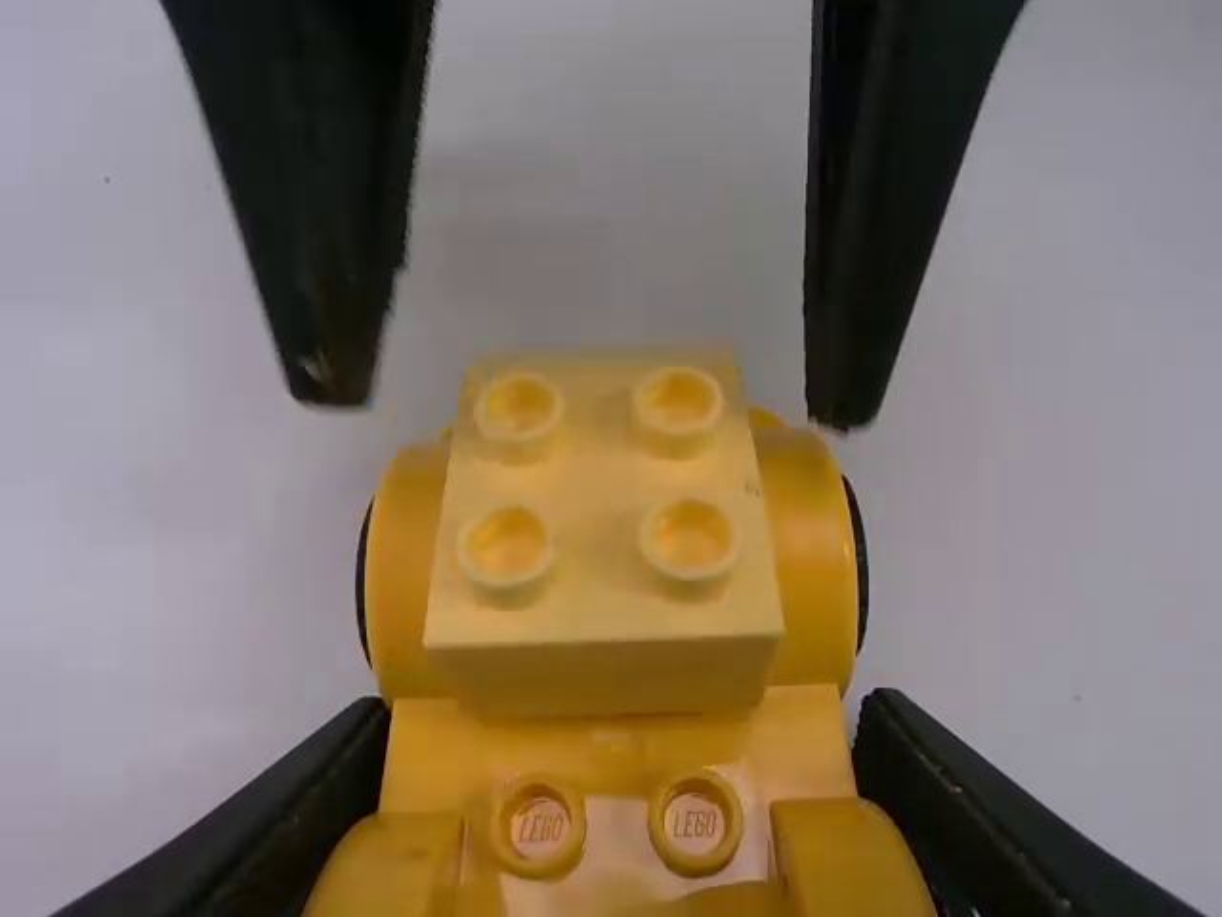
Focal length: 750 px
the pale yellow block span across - 33 mm.
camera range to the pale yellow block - 75 mm.
